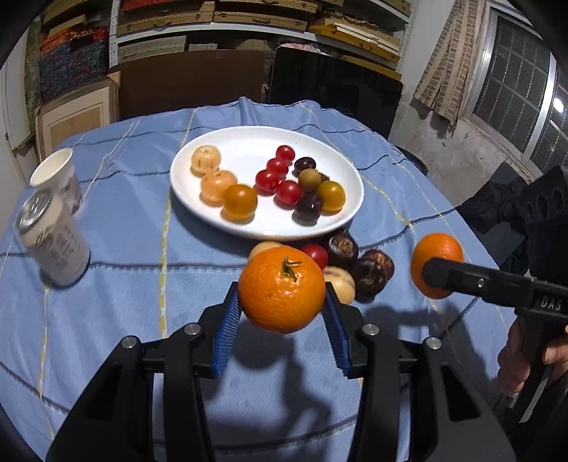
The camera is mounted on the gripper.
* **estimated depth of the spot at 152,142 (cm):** 34
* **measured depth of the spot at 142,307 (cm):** 16
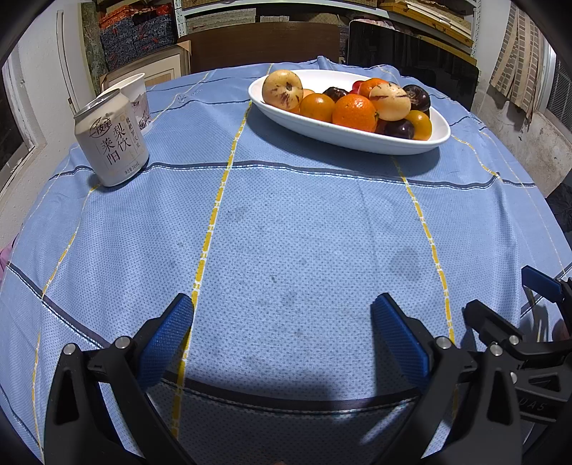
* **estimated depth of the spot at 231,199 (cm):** 16
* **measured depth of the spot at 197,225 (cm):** 15
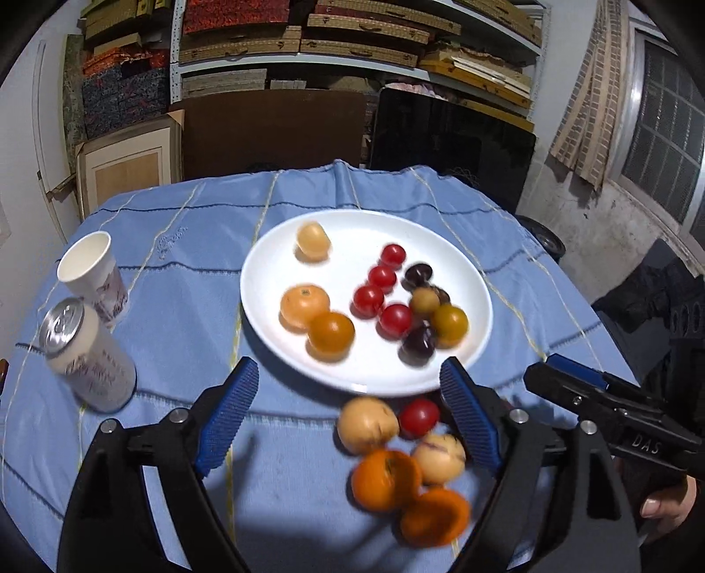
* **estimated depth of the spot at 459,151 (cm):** 114
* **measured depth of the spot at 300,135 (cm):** 105
